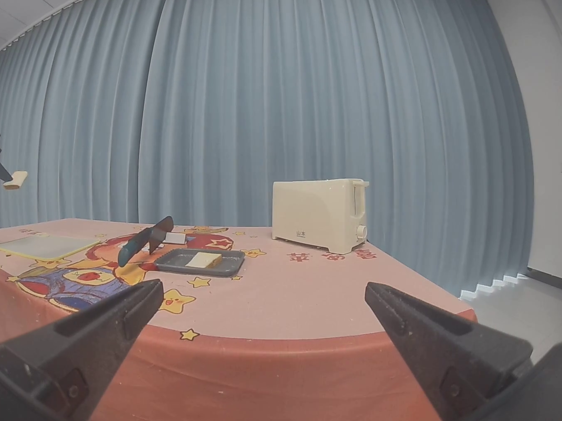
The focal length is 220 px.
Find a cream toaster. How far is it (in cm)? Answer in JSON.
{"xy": [311, 212], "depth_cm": 48.6}
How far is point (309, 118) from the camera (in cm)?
126.6
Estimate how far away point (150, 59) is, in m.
1.321
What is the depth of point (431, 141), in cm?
120.7
